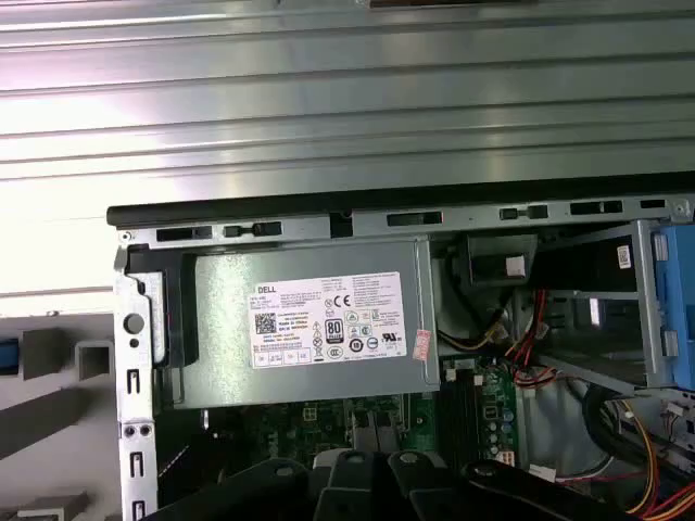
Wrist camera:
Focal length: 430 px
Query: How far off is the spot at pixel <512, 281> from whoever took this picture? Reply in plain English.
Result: That's 22.1 centimetres.
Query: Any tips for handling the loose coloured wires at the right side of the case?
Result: Move them gently and don't tug, so they don't snag or pull out of their connectors.
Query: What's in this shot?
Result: An opened Dell desktop PC case with its metal power supply, coloured cables and green circuit board showing, next to a ribbed metal surface, with a dark gripper at the bottom edge.
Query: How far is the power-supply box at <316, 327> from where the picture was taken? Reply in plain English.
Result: Roughly 21.6 centimetres from the viewpoint.
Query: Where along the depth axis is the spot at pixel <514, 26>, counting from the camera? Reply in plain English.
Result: I'd estimate 39.4 centimetres.
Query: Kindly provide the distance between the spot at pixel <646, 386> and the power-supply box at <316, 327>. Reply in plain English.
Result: It's about 17.2 centimetres.
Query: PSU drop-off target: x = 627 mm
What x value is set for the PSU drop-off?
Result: The PSU drop-off x is set to 627 mm.
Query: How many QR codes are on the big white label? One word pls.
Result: One
